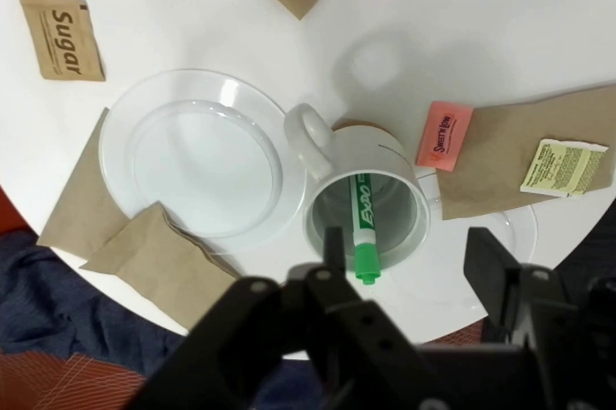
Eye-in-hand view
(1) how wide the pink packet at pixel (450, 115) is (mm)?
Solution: About 37 millimeters
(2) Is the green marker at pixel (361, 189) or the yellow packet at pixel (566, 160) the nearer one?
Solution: The green marker
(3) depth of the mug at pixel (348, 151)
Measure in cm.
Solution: About 29.4 centimeters
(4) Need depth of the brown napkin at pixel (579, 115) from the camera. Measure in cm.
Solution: About 36.8 centimeters
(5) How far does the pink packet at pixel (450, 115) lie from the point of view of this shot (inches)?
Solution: About 14.3 inches
